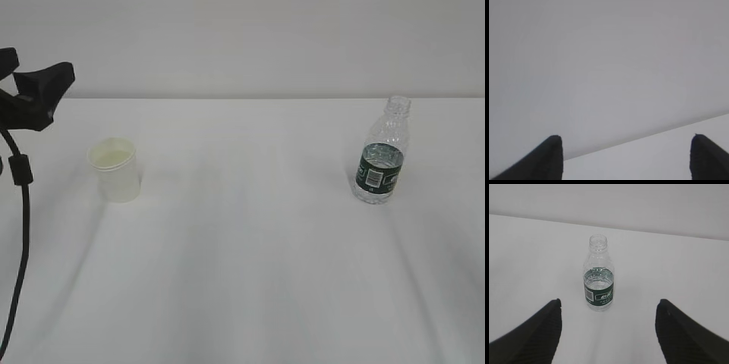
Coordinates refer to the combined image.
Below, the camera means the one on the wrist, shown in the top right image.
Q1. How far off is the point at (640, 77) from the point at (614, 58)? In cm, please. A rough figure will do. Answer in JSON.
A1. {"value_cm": 8}

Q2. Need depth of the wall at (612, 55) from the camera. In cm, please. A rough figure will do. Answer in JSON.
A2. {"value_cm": 46}

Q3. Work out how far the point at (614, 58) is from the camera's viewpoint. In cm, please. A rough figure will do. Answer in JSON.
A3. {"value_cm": 47}

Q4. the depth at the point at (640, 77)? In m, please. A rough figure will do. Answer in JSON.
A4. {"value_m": 0.50}

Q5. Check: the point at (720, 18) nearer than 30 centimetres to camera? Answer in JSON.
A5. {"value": false}

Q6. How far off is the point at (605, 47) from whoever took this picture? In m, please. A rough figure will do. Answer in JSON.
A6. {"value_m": 0.45}

